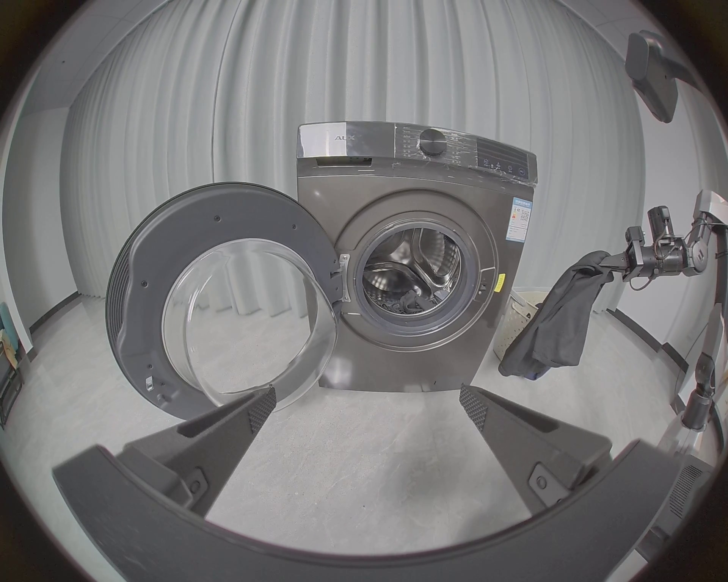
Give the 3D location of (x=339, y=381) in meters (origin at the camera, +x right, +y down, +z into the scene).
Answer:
(-0.089, 0.337, 0.683)

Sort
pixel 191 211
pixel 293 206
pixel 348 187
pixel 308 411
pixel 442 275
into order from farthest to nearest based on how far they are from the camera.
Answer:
pixel 442 275
pixel 308 411
pixel 348 187
pixel 293 206
pixel 191 211

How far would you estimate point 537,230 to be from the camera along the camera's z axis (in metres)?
0.91

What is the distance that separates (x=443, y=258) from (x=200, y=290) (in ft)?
2.64

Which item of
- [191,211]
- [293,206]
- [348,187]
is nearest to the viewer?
[191,211]

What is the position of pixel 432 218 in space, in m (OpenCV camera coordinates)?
(0.161, -0.170, 0.436)

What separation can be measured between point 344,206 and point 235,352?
86.3cm

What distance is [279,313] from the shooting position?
3.713ft

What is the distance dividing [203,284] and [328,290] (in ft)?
0.85

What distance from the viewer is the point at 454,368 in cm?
63.8

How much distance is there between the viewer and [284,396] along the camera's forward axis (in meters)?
0.33

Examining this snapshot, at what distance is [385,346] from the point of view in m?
0.60

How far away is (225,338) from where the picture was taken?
2.964 ft

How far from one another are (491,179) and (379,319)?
468 millimetres

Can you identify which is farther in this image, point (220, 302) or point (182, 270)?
point (220, 302)

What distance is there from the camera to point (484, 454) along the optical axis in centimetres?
45.6

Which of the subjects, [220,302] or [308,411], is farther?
[220,302]

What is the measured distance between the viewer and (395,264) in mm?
777

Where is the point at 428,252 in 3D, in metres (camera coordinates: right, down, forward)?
(0.263, -0.153, 0.770)

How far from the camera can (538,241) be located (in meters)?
0.93

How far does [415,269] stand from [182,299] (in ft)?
2.47

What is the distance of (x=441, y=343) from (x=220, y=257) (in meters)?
0.61

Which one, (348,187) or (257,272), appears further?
(257,272)
